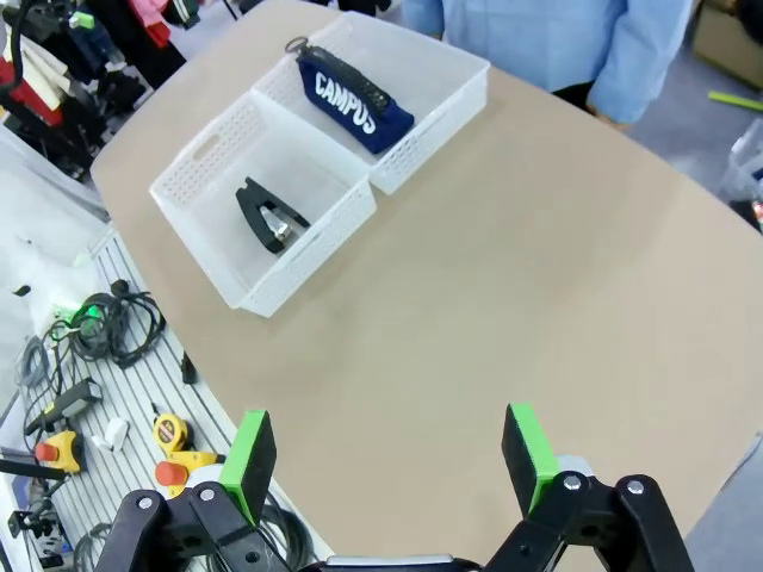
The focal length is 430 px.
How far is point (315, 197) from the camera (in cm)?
56.2
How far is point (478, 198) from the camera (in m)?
0.50
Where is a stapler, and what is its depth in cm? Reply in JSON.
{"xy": [260, 205], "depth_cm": 55.1}
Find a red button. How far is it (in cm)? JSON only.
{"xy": [171, 473], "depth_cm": 52.2}
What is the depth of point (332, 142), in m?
0.49
